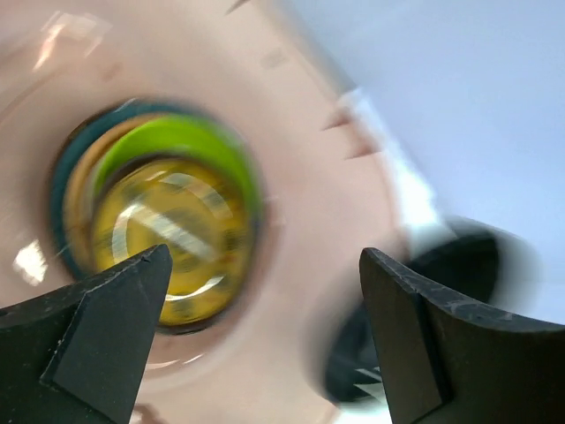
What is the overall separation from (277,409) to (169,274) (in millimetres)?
362

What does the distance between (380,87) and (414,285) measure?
568 mm

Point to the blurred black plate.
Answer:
[459,256]

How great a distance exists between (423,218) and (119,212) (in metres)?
0.640

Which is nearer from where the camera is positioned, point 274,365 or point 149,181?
point 149,181

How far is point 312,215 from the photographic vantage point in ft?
1.705

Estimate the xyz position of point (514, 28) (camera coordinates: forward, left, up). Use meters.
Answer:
(0.436, -0.303, 0.237)

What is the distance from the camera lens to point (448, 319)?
0.073 meters

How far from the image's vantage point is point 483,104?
0.543 m

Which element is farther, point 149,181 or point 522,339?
point 149,181

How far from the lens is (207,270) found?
346 mm

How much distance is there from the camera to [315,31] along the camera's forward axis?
54.3 cm

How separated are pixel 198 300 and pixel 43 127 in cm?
21.0

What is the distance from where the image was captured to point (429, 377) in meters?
0.081

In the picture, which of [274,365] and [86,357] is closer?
[86,357]

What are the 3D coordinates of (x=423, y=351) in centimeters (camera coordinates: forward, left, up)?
(8.5, -3.6, -3.3)

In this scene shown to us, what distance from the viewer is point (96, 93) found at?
13.29 inches

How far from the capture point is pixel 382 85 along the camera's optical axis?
586mm
